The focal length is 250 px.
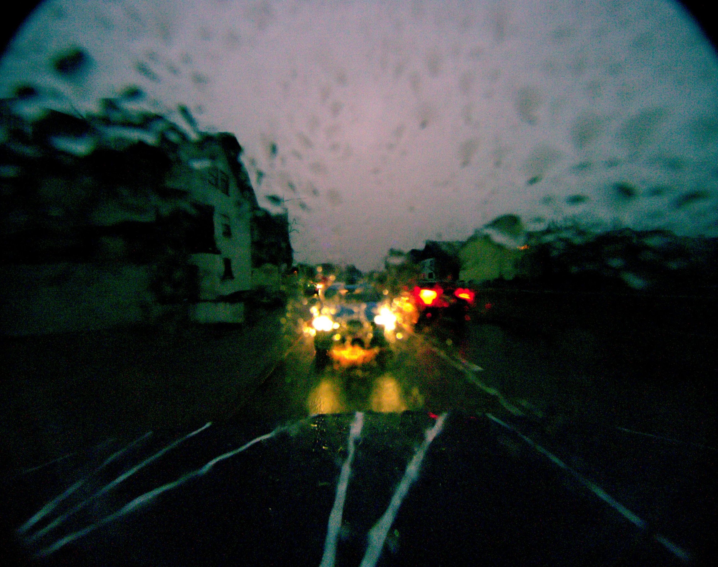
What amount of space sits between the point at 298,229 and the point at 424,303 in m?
15.0

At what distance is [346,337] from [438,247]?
179 feet

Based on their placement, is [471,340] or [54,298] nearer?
[471,340]

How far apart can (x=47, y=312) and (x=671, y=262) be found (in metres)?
70.2

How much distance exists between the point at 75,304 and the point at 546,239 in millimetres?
42674

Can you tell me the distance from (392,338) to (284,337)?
13.5ft

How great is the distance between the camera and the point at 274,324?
10169 mm

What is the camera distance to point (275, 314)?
523 inches

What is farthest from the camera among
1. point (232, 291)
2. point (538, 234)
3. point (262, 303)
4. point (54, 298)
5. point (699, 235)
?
point (699, 235)

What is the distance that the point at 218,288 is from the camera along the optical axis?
50.5ft

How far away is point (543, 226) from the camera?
3373 cm

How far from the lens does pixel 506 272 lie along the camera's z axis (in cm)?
3665

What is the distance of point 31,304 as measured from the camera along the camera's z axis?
25.0 ft

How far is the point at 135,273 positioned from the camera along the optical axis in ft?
26.0

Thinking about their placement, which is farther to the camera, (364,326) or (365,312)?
(365,312)

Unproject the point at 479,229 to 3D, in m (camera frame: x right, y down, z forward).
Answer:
(19.32, -9.13, 40.94)

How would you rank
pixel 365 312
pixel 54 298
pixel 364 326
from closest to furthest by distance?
pixel 364 326, pixel 365 312, pixel 54 298

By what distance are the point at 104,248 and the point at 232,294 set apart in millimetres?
9283

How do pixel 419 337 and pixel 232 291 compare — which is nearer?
pixel 419 337

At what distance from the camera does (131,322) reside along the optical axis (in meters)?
7.94

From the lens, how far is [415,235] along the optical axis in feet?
197

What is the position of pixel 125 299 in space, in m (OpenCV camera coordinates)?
(-7.38, 0.40, 7.90)

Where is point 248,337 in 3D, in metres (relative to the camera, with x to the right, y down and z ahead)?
(-3.49, 1.59, 7.91)
